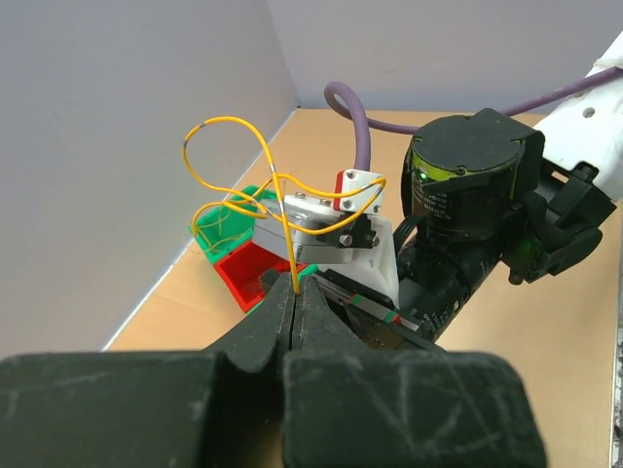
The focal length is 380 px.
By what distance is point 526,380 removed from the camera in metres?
0.45

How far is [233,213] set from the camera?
713 millimetres

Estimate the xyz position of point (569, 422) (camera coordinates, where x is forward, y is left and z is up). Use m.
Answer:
(0.408, -0.277, -0.198)

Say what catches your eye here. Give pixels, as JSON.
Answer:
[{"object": "yellow cable", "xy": [235, 126]}]

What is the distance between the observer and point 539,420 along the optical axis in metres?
0.42

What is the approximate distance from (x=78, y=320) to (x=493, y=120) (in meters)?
0.65

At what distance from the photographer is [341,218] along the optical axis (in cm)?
17.3

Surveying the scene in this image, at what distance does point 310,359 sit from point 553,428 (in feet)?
1.63

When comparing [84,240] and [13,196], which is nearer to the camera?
[13,196]

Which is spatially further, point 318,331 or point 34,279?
point 34,279

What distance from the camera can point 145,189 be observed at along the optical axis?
2.209 ft

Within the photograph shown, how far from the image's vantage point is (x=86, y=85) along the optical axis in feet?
1.81

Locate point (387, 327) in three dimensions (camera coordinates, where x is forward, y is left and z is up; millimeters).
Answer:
(185, -36, -42)

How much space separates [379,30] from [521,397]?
87.4cm

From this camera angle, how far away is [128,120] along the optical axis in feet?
2.04

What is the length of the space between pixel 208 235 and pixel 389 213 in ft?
1.08

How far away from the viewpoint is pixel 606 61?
0.814 feet

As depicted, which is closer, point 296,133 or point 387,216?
point 387,216
